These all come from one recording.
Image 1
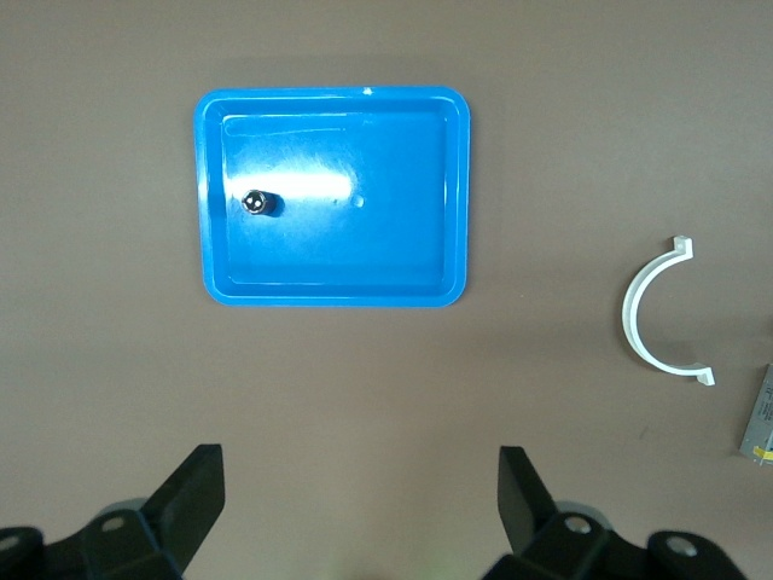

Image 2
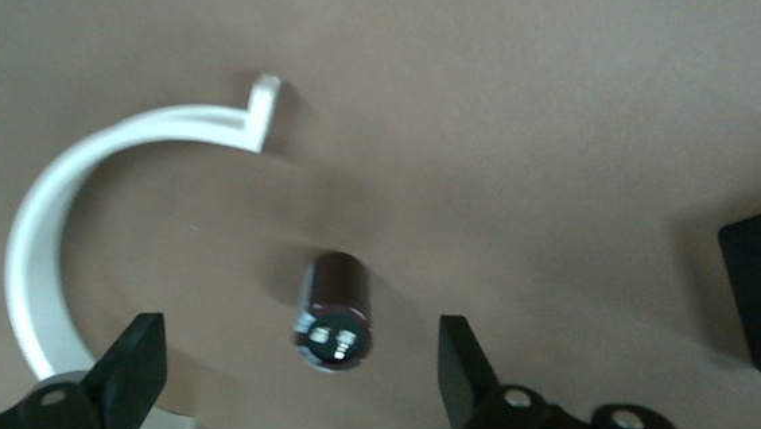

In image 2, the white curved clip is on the left.
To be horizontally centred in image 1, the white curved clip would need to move left.
